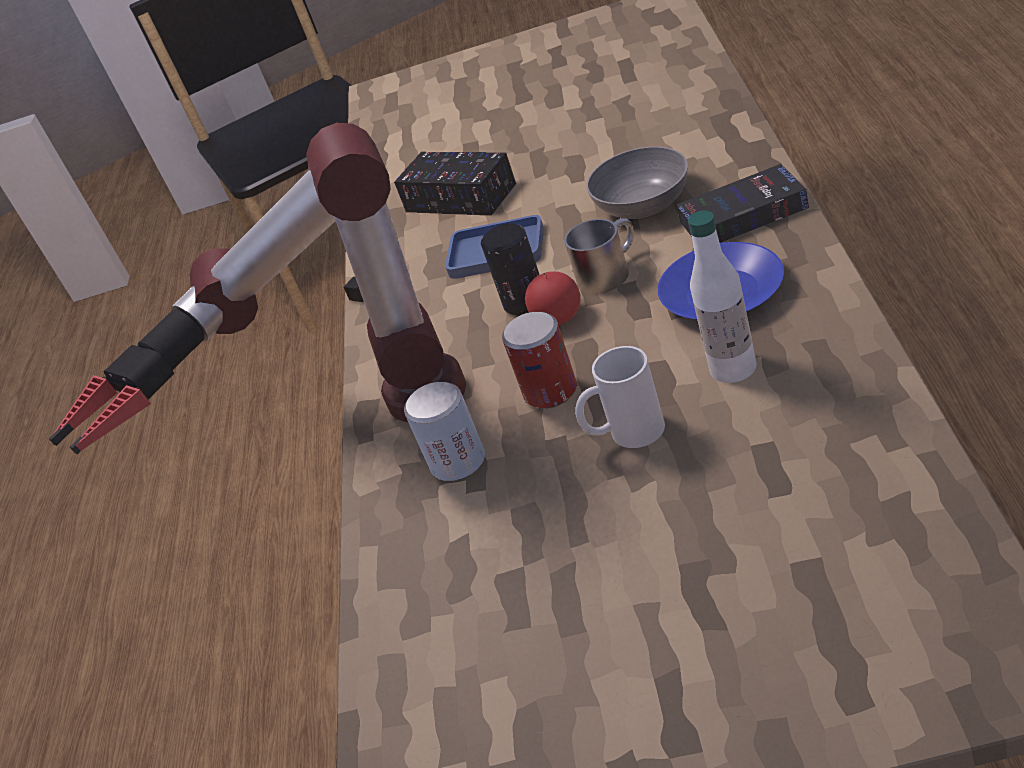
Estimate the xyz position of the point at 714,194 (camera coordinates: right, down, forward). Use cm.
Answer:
(30.1, -28.2, 180.0)

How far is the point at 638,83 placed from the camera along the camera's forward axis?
221.0cm

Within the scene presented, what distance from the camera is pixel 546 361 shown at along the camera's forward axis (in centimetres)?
153.8

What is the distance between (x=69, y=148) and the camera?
173.97 inches

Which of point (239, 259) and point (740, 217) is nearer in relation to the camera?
point (239, 259)

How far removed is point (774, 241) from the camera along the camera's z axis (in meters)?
1.728

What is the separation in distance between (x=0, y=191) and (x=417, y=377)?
10.966 ft

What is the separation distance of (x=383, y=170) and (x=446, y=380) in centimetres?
33.2

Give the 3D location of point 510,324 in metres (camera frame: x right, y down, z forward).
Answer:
(-0.002, -0.077, 1.563)

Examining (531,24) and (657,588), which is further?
(531,24)

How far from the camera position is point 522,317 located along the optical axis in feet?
5.144

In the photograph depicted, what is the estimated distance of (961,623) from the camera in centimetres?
117.4

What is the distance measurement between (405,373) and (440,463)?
0.149 meters

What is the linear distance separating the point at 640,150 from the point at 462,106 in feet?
1.781

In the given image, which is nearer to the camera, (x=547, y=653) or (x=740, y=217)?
(x=547, y=653)

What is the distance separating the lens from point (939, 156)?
3.060 metres

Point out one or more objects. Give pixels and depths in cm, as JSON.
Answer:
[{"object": "mug", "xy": [624, 398], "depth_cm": 143.5}, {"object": "can", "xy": [539, 359], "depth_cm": 153.3}]

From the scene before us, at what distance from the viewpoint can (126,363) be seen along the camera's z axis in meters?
1.616
